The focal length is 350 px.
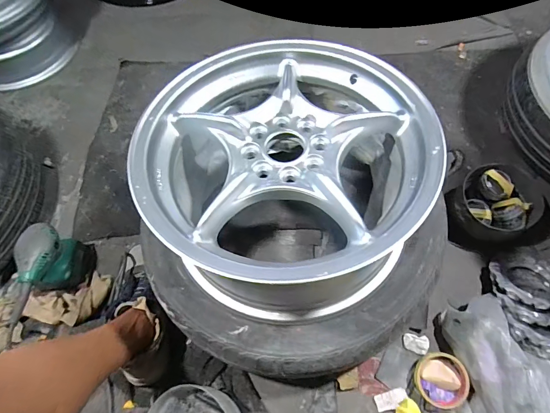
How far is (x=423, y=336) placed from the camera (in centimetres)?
63.9

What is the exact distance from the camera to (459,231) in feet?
2.300

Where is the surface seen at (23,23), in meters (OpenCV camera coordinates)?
(-0.679, -0.495, 0.964)

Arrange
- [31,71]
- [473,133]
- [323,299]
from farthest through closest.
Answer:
[31,71], [473,133], [323,299]

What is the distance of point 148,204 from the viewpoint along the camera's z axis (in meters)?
0.426

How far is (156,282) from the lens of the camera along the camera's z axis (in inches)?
22.45

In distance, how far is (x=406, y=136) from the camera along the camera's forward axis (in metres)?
0.488

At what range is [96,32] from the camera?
1.129 m

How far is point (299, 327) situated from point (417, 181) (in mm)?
263

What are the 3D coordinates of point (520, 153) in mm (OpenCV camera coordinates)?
(580, -125, 801)

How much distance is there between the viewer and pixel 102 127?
3.177ft

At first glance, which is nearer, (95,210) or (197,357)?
(197,357)

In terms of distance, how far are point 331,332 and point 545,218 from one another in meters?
0.583

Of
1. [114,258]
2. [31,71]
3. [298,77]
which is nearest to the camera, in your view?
[298,77]

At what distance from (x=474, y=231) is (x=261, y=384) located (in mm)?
495

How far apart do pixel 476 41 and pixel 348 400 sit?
1020 millimetres

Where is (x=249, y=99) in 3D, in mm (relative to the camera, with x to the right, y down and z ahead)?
(-45, -188, 612)

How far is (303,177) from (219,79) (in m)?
0.218

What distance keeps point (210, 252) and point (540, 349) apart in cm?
55.9

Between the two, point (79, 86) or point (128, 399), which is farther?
point (79, 86)

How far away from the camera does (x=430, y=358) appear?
1.967ft

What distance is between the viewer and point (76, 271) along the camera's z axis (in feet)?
2.376
